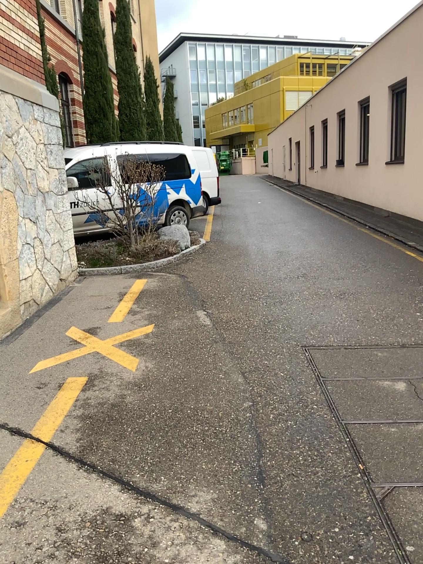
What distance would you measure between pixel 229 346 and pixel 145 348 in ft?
2.31

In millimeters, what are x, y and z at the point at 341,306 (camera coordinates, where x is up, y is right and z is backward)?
(-317, 1362, -4871)

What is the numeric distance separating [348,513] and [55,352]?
8.72 feet

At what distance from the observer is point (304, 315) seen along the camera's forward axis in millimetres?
4645

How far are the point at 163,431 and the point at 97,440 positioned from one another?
0.37 meters

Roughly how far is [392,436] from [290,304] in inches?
96.7

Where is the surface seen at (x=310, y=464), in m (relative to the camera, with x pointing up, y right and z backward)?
(-0.96, 0.51, -2.38)

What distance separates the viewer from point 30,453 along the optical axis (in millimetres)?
2441

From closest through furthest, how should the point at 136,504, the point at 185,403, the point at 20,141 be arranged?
1. the point at 136,504
2. the point at 185,403
3. the point at 20,141

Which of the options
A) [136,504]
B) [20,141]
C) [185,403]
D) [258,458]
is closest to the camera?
[136,504]

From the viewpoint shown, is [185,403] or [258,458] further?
[185,403]

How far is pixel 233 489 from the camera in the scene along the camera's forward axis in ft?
7.29

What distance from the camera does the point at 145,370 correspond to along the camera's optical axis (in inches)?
138

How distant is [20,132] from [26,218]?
0.89 metres

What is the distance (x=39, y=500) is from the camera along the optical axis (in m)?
2.16

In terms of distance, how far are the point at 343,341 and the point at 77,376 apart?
2178mm

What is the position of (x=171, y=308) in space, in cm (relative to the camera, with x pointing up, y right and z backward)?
(-35, -41, -497)

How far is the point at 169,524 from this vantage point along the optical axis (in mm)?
2008

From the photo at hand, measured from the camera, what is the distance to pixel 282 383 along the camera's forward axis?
3.27 m

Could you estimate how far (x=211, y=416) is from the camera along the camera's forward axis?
286 cm

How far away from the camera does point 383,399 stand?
119 inches

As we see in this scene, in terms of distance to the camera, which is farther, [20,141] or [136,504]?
[20,141]

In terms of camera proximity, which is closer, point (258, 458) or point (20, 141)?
point (258, 458)
